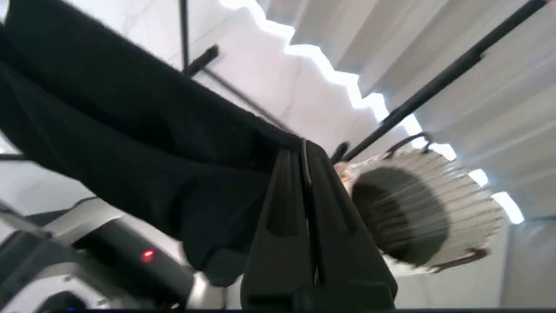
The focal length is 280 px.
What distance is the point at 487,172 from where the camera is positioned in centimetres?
128.8

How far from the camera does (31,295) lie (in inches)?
15.69

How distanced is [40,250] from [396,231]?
41.07 inches

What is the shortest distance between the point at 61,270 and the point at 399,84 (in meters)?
1.279

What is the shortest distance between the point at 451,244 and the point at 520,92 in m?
0.626

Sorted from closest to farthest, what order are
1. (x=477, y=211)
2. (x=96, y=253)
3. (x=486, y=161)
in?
(x=96, y=253) → (x=477, y=211) → (x=486, y=161)

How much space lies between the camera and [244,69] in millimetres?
1269

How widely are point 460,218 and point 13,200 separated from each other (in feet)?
4.591

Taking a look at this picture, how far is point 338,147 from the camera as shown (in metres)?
1.245

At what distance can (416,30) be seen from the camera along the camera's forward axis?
101.6 cm

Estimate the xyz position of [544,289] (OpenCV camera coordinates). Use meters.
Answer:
(1.053, 0.523, 1.088)

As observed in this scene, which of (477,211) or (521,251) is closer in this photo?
(477,211)

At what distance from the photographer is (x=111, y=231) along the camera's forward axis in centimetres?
68.5

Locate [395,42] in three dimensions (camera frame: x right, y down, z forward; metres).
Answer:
(0.470, -0.451, 1.096)

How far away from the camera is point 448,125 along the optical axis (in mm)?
1214

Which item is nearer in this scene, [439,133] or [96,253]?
[96,253]

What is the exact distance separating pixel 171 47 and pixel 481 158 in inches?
57.76

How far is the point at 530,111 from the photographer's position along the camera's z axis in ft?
3.314

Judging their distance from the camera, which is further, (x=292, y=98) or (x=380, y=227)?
(x=292, y=98)

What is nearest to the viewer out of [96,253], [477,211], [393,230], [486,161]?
[96,253]

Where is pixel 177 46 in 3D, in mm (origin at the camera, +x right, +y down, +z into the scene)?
(-432, -483, 1221)

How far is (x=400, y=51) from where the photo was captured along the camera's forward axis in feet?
3.589

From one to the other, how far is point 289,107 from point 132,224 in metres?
0.806
